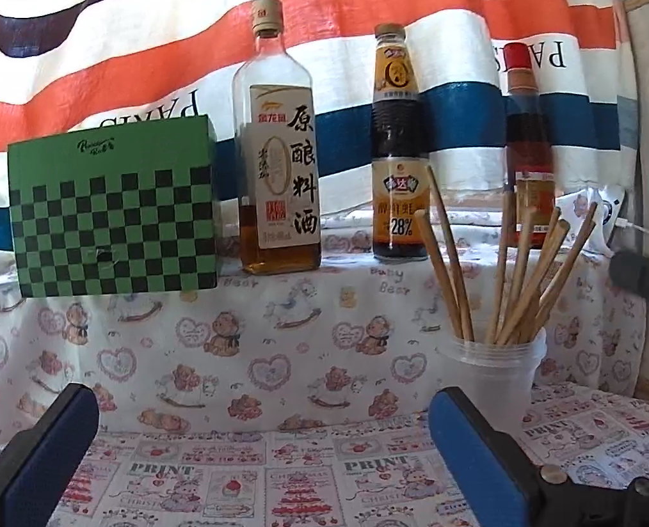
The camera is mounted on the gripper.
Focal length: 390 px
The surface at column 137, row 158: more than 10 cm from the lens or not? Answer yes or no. yes
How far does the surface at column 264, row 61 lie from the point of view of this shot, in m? It's about 0.313 m away.
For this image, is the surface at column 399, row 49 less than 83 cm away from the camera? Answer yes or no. yes
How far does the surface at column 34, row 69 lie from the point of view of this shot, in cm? Maybe 30.7 cm.
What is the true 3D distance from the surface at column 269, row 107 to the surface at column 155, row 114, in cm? It's about 15.0 cm.
